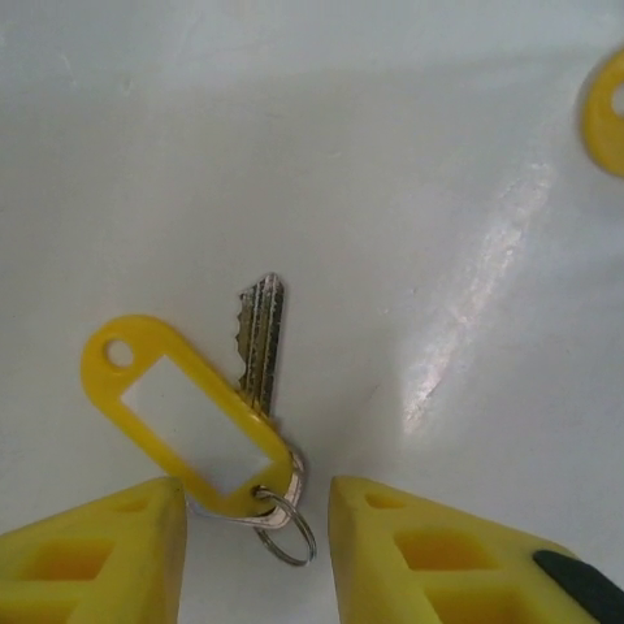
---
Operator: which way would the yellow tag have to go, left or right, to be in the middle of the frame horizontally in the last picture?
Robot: right
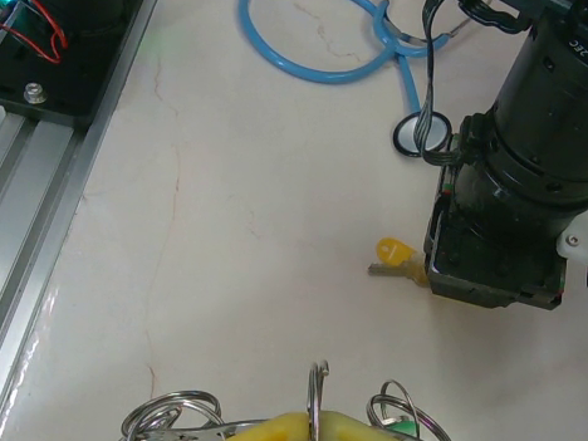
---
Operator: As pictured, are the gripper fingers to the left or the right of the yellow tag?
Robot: left
